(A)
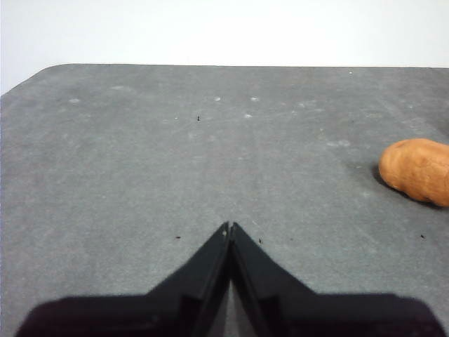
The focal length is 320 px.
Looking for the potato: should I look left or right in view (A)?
right

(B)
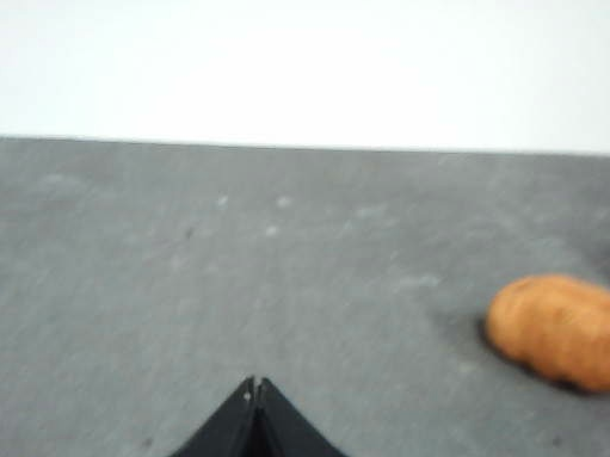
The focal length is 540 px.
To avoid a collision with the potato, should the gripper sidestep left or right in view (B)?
left

